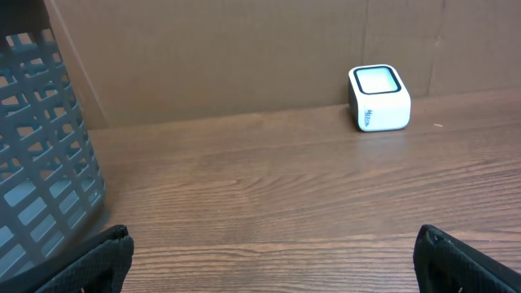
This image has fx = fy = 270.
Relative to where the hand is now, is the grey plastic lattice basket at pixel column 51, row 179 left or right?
left
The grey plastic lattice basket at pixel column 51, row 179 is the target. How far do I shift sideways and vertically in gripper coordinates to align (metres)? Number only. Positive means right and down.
[-0.217, 0.076]
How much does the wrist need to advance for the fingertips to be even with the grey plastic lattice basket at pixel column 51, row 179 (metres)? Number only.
0.157
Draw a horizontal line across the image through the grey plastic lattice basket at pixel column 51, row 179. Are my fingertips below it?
yes
